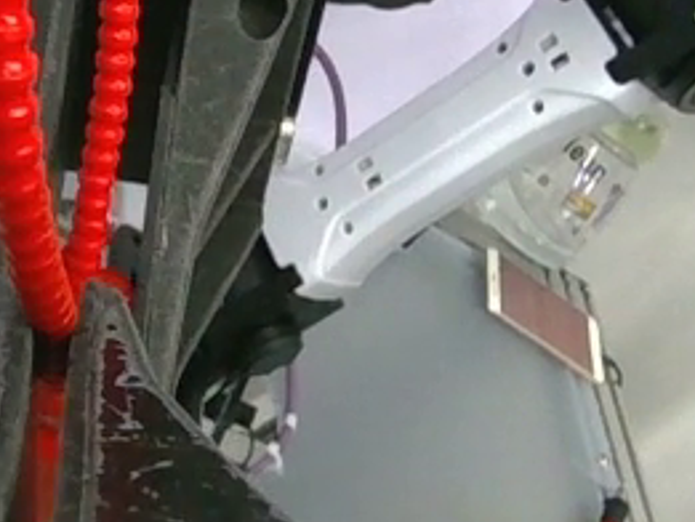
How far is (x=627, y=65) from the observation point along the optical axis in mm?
534

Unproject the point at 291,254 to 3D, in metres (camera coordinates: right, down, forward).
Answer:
(-0.032, -0.004, 0.617)

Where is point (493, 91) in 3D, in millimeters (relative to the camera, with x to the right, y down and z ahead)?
(66, -81, 564)

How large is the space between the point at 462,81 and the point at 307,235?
0.11 m

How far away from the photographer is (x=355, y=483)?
0.81 metres

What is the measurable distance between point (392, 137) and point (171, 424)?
50.3 centimetres

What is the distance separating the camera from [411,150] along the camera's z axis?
1.919 feet

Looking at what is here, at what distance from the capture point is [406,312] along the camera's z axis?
967 millimetres

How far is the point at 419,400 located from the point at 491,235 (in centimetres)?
26.8

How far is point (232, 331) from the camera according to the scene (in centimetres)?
64.5

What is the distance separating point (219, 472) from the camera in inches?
3.44

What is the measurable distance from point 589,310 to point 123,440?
113.5 cm

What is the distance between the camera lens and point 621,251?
1534 mm

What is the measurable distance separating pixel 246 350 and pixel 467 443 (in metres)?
0.32

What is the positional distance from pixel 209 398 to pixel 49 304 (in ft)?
1.86

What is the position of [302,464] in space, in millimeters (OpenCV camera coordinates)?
(-33, 133, 778)

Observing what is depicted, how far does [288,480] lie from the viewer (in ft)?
2.49

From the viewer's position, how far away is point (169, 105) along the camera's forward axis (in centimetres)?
18.5
